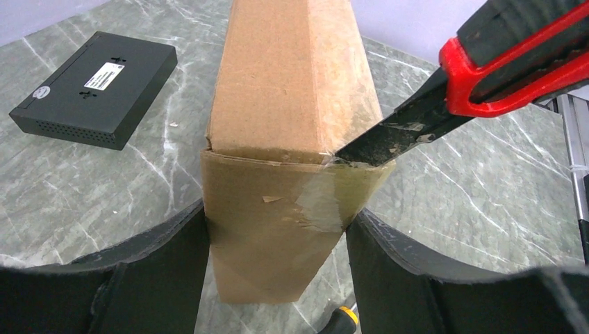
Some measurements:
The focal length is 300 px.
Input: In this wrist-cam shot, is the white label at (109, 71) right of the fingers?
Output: No
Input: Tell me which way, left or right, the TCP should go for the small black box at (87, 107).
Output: left
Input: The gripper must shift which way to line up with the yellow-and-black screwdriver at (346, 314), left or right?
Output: right
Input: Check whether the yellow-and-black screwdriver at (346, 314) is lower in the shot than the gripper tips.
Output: Yes
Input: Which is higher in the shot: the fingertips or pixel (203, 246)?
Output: The fingertips
